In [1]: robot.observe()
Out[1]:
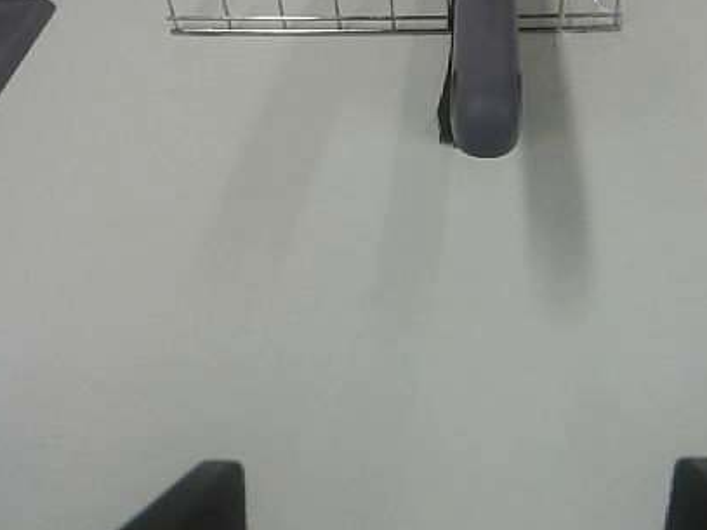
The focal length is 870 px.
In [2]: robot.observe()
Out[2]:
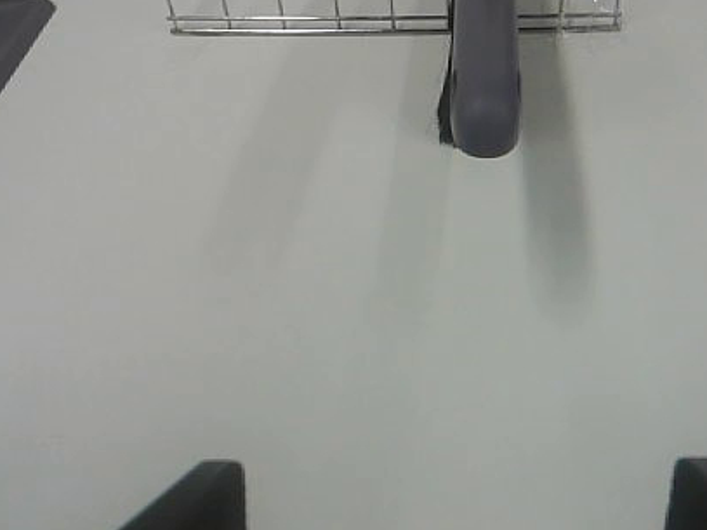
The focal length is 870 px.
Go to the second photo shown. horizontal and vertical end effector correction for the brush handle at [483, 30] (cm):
right by 1.8 / up by 4.6
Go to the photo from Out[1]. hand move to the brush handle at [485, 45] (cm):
right by 1.8 / up by 4.1 / forward by 26.2
